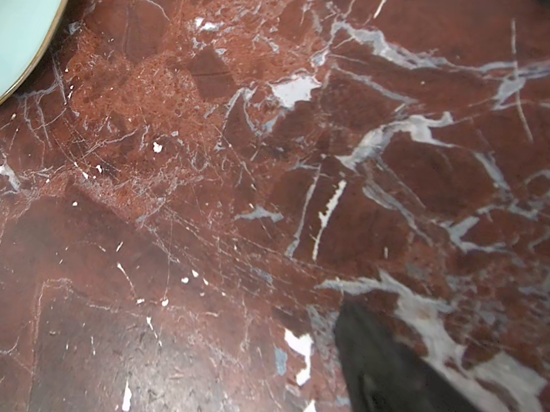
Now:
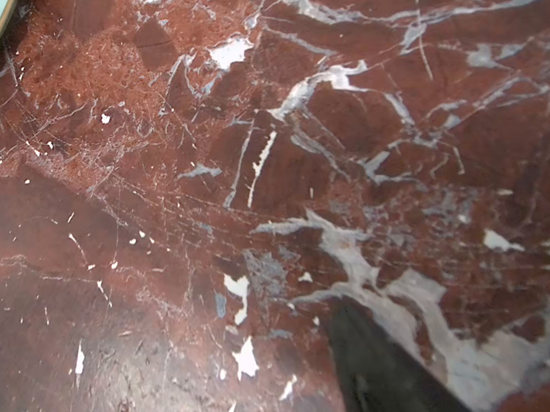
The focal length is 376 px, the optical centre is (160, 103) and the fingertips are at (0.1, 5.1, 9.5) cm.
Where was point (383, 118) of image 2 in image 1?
[471, 179]
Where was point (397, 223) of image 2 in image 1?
[487, 299]
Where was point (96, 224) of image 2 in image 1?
[146, 257]
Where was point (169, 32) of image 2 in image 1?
[227, 62]
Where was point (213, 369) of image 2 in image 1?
out of view
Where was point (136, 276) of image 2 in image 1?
[188, 317]
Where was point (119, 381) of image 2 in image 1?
out of view
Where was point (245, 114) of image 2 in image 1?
[311, 158]
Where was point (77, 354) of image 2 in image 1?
[124, 390]
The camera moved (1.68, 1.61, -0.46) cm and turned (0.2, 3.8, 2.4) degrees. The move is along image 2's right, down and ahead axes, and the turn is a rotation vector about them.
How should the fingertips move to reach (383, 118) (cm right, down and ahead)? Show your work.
Match in image 1: (471, 179)
Lens distortion: small
Corrected for the turn = (471, 179) rotated by (-0.2, -3.8, -2.4) degrees = (434, 165)
Parallax in x = 434 - 383 = 51 px
Pixels from centre = 434 - 160 = 274 px
Depth = (focal length · move right - pixels from centre · move ahead) / parallax = (376 · 1.68 - 274 · (-0.46)) / 51 = (631.68 - (-126.04)) / 51 = 757.72 / 51 = 14.9 cm
Right of the camera = (x - centre x) · depth / focal length = (383 - 160) · 14.9 / 376 = 8.8 cm
Down from the camera = (y - centre y) · depth / focal length = (118 - 103) · 14.9 / 376 = 0.6 cm
Offset = (right, down, depth) - fingertips = (8.8, 0.6, 14.9) - (0.1, 5.1, 9.5) = (8.7, -4.5, 5.4) cm
Between the fingers? no
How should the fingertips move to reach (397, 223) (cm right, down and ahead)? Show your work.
Match in image 1: (487, 299)
Lens distortion: small
Corrected for the turn = (487, 299) rotated by (-0.2, -3.8, -2.4) degrees = (453, 278)
Parallax in x = 453 - 397 = 56 px
Pixels from centre = 453 - 160 = 293 px
Depth = (focal length · move right - pixels from centre · move ahead) / parallax = (376 · 1.68 - 293 · (-0.46)) / 56 = (631.68 - (-134.78)) / 56 = 766.46 / 56 = 13.7 cm
Right of the camera ≈ 8.7 cm
Down from the camera ≈ 4.1 cm
Offset = (right, down, depth) - fingertips = (8.7, 4.1, 13.7) - (0.1, 5.1, 9.5) = (8.6, -1.0, 4.2) cm
Between the fingers? no
